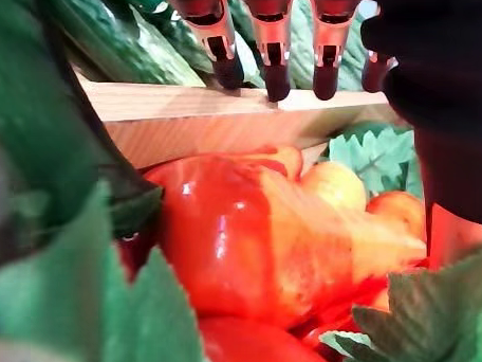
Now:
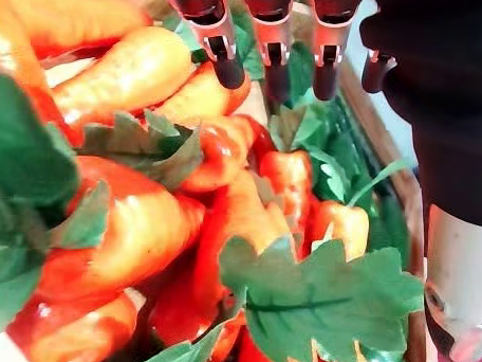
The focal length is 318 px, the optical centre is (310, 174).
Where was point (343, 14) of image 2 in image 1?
on the gripper
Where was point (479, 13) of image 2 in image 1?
on the gripper
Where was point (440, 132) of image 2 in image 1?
on the gripper
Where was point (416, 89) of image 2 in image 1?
on the gripper
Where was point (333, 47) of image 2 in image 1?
on the gripper
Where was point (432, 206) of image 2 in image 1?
on the gripper
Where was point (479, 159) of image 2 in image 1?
on the gripper
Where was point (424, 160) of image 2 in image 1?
on the gripper
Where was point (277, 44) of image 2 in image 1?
on the gripper
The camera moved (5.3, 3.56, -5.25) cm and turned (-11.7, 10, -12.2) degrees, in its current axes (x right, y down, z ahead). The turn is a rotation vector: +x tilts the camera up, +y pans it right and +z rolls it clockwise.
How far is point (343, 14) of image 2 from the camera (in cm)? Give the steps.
Same point in image 1: it moves with the camera, so can't triangulate
Depth ≈ 12.2 cm
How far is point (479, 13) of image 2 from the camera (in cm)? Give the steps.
Same point in image 1: it moves with the camera, so can't triangulate
Depth ≈ 5.0 cm
